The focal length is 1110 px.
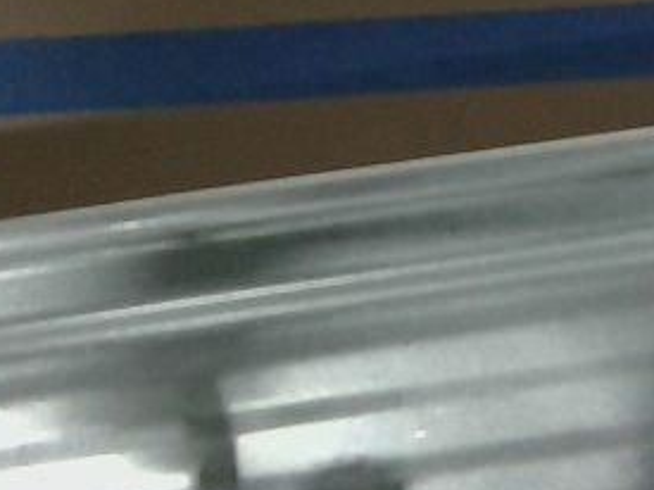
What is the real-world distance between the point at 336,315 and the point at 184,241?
23 mm

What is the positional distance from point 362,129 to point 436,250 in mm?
19

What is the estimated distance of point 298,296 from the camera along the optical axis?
150 millimetres

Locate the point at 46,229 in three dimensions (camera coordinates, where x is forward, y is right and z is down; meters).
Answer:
(0.140, -0.035, -0.002)

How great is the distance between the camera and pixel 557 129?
148 mm

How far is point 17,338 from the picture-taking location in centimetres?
15.0

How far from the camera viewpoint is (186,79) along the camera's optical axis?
0.474ft

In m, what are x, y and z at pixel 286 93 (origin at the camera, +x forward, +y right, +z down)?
(0.146, -0.005, -0.020)

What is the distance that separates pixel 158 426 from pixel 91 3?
2.27 inches

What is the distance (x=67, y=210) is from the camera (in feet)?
0.49

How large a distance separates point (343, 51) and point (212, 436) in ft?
0.18

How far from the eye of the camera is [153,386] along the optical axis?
0.500ft

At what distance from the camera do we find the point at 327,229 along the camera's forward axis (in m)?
0.15

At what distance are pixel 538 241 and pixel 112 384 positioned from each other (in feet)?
0.20

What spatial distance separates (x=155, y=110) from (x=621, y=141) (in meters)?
0.06

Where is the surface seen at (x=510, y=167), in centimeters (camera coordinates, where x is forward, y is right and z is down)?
(14.4, 2.4, -1.0)

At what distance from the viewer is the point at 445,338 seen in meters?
0.15

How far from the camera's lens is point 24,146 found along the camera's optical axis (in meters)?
0.15
